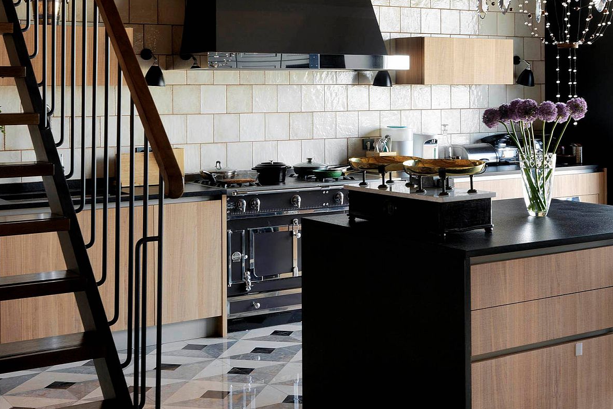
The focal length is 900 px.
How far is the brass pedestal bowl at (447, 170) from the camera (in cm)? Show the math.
Opposite edges: (403, 167), (485, 168)
Real span ≈ 36.5 cm
Span in pixels = √((485 − 403)² + (168 − 167)²) = 82 px
Depth = focal length × real span / span in pixels = 900 × 36.5 / 82 = 400.6 cm
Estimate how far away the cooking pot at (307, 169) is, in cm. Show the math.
Opposite edges: (296, 177), (323, 162)
Real span ≈ 22.4 cm
Span in pixels = √((323 − 296)² + (177 − 162)²) = 31 px
Depth = focal length × real span / span in pixels = 900 × 22.4 / 31 = 650.3 cm
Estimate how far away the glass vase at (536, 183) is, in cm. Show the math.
Opposite edges: (538, 150), (535, 216)
Real span ≈ 32.9 cm
Span in pixels = √((538 − 535)² + (216 − 150)²) = 66 px
Depth = focal length × real span / span in pixels = 900 × 32.9 / 66 = 448.6 cm
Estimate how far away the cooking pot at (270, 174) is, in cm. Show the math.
Opposite edges: (253, 168), (291, 167)
Real span ≈ 26.5 cm
Span in pixels = √((291 − 253)² + (168 − 167)²) = 38 px
Depth = focal length × real span / span in pixels = 900 × 26.5 / 38 = 627.6 cm
